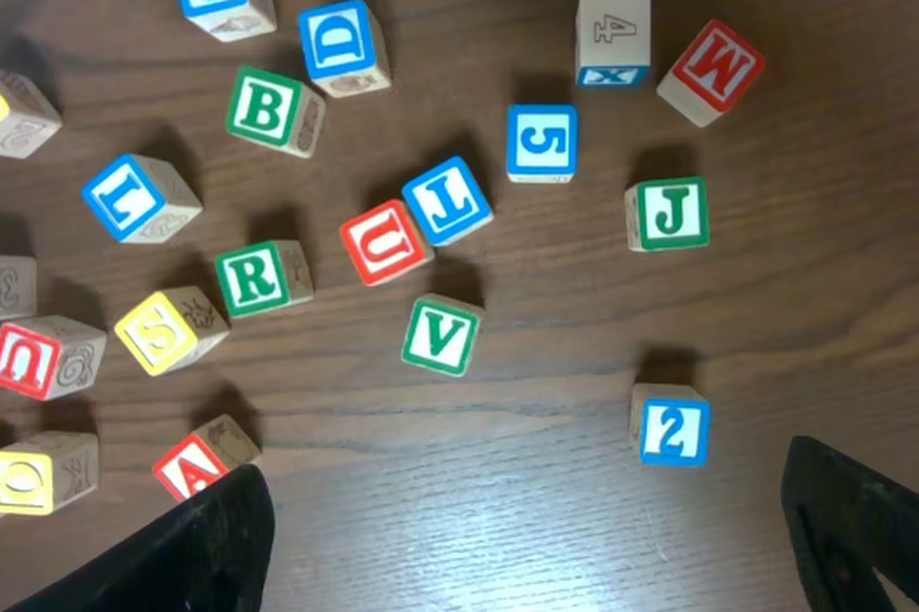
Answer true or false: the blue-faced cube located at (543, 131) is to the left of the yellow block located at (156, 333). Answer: false
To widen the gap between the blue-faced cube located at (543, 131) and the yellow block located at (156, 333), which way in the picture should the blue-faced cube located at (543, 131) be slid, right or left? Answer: right
